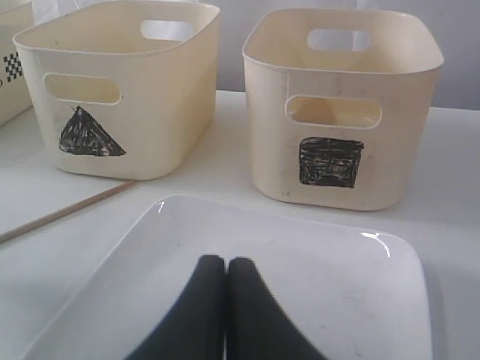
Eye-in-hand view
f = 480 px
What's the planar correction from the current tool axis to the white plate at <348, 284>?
Move 9.6 centimetres to the right and 14.3 centimetres down.
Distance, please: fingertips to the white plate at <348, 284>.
My estimate: 27.0 centimetres.
